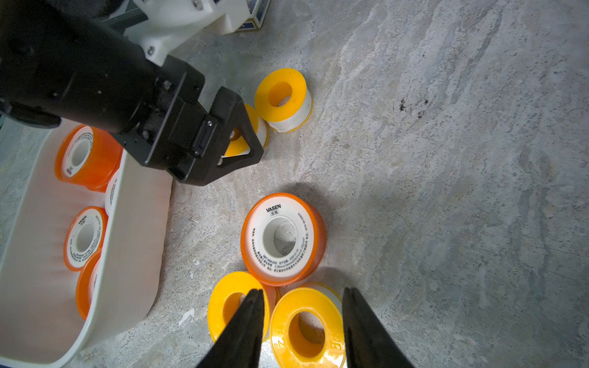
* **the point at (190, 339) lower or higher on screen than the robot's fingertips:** lower
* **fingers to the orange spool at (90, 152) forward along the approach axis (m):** 0.154
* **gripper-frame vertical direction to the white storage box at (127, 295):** down
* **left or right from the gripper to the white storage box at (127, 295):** left
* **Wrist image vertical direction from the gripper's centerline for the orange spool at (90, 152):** up
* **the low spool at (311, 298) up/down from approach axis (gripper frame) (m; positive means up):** -0.049
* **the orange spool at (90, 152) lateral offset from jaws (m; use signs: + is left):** 0.232
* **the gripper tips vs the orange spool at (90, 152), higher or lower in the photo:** lower
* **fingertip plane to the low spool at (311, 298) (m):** 0.036
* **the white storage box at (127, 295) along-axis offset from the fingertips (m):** 0.057
